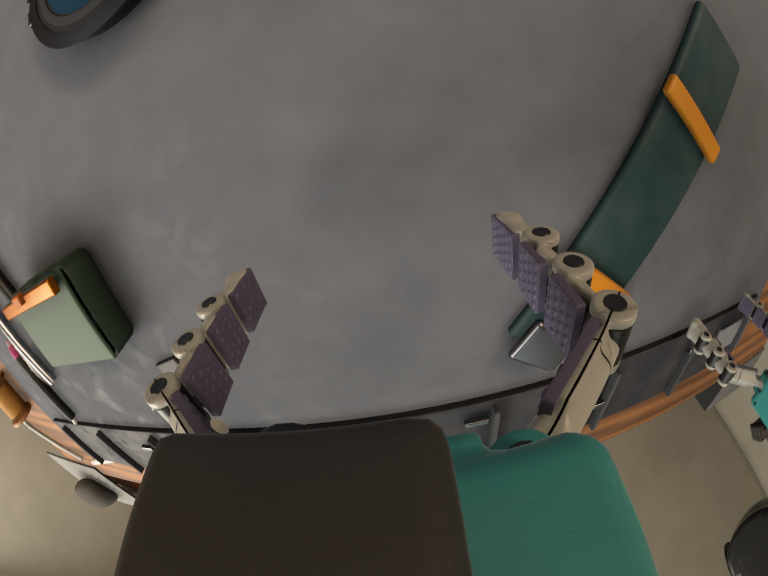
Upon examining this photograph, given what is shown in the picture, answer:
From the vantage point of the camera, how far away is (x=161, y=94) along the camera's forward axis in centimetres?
12.8

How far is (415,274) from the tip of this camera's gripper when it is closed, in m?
0.06

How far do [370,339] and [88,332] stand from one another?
227mm

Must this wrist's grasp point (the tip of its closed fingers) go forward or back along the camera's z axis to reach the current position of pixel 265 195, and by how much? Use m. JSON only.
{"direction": "forward", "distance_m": 0.020}

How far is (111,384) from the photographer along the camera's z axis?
0.865 feet

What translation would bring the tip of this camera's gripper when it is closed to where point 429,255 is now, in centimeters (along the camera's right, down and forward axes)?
(3.4, -0.7, 4.6)

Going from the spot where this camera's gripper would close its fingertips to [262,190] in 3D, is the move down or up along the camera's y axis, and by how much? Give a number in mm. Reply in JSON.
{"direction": "up", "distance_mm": 42}

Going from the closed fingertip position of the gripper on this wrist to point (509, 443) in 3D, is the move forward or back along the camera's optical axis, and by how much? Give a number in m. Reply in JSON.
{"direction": "back", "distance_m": 0.097}

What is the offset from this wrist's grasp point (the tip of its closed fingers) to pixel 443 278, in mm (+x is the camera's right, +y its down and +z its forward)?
(45, 7, 56)

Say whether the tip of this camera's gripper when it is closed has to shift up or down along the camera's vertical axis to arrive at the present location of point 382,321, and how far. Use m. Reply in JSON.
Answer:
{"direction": "down", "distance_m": 0.037}

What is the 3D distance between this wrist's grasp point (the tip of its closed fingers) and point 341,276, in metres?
0.06

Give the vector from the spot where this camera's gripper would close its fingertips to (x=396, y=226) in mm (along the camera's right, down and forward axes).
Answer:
(13, -23, 35)

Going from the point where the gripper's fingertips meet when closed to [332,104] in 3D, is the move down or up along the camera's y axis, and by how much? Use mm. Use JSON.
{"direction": "up", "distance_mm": 81}

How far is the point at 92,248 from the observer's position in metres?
0.17

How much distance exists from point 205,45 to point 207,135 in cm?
5.3

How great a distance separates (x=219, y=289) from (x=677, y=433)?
111.46 inches

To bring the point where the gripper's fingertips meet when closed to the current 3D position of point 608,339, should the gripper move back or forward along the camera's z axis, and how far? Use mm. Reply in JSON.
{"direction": "back", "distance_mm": 78}

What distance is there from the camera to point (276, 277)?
7.84 inches

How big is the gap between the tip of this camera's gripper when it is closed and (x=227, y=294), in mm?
68

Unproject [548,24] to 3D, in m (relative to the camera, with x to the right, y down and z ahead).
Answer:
(0.091, -0.145, 0.117)
